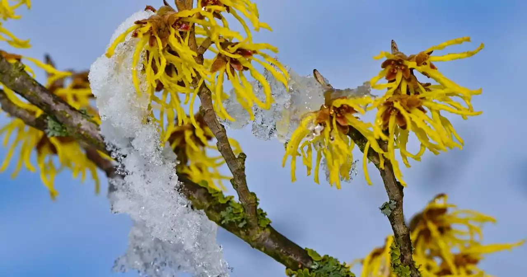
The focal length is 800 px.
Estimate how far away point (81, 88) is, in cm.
27.3
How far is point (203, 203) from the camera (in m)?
0.208
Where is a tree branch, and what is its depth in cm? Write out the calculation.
Pixel: (229, 156)
Endpoints: (201, 86), (257, 223)
Span in pixels = sqrt((257 - 201)^2 + (223 - 86)^2) = 148 px
Actual span: about 3.4 cm
Distance from the camera = focal length * actual span / span in pixels = 800 * 3.4 / 148 = 18.4 cm
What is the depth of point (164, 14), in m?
0.174
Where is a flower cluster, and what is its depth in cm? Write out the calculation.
Pixel: (389, 116)
Endpoints: (283, 159), (483, 47)
Span in pixels = sqrt((483 - 283)^2 + (159 - 47)^2) = 229 px
Actual span: about 4.9 cm
Distance from the camera = focal length * actual span / span in pixels = 800 * 4.9 / 229 = 17.1 cm
